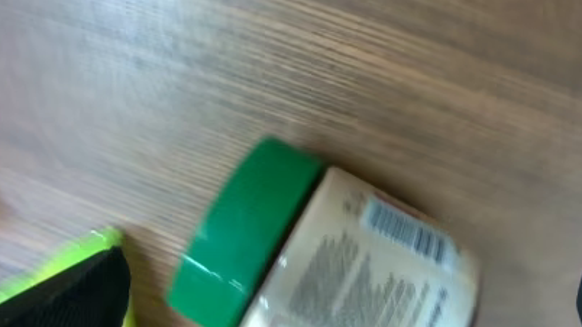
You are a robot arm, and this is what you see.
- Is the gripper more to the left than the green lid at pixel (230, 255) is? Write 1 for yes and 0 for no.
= 0
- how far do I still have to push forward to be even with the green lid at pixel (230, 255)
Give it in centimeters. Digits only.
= 2.9
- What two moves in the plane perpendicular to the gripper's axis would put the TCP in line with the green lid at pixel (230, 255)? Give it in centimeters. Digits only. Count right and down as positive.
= -3.4, 2.1
